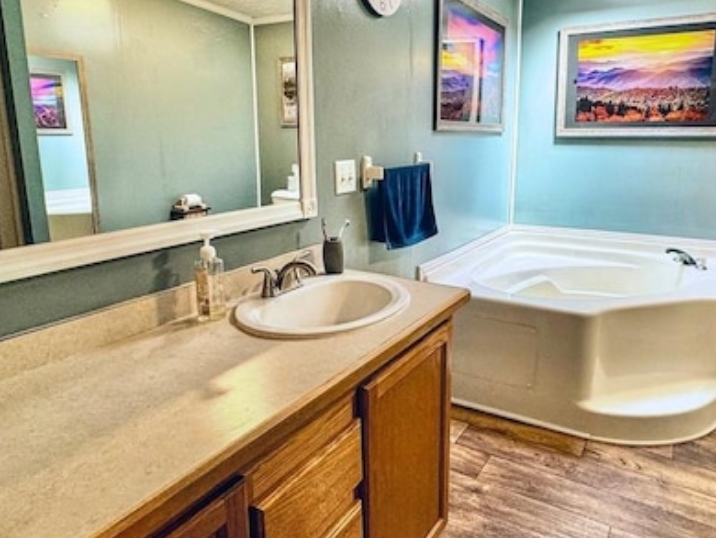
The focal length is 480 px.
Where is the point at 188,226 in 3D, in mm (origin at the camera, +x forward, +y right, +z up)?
(1348, -439, 122)

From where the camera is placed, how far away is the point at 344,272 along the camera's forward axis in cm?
173

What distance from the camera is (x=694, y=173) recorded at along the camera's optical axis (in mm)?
2761

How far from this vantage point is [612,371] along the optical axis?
219 centimetres

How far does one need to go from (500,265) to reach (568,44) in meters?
1.59

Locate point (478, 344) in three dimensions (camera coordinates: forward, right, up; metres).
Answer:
(2.39, 0.62, -0.37)

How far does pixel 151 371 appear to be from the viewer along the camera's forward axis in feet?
3.49

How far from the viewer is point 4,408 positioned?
37.6 inches

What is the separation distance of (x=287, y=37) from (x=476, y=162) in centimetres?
168

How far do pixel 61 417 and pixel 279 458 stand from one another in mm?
371

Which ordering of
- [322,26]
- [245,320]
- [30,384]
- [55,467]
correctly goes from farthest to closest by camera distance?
[322,26], [245,320], [30,384], [55,467]

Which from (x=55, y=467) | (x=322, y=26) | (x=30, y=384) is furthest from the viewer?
(x=322, y=26)

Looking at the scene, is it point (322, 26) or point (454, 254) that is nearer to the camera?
point (322, 26)

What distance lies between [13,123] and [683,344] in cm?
263

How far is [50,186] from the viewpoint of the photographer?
1.09 meters

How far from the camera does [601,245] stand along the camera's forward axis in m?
3.14

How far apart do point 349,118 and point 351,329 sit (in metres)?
0.93

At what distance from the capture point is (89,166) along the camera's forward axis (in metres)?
1.14

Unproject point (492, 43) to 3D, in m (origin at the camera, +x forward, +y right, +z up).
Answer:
(2.75, 0.85, 1.41)

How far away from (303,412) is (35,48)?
0.90 meters

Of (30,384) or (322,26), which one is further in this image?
(322,26)

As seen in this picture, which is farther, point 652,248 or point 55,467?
point 652,248

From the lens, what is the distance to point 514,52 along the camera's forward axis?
3145 millimetres
